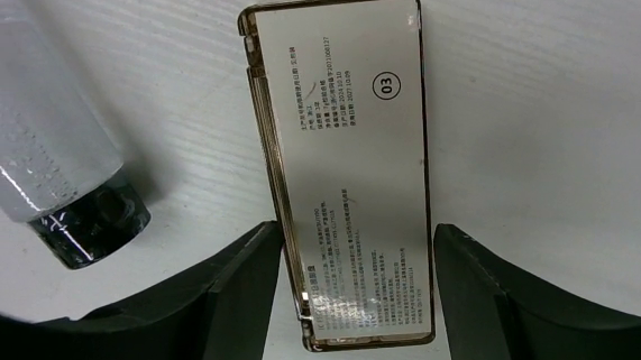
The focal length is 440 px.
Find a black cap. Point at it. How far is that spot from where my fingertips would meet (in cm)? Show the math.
Where the fingertips would meet: pixel (355, 232), depth ≈ 14.9 cm
Black cap: pixel (88, 229), depth ≈ 13.1 cm
Forward = object depth − fingertip depth = 13.1 − 14.9 = -1.8 cm
Right of the fingertips ≈ -8.0 cm
Down from the fingertips ≈ -0.3 cm
Straight-line distance = √(forward² + right² + down²) = √((-1.8)² + (-8.0)² + (-0.3)²) = 8.2 cm
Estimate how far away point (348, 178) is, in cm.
13.9
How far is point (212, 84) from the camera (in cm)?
14.2
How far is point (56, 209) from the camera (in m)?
0.13
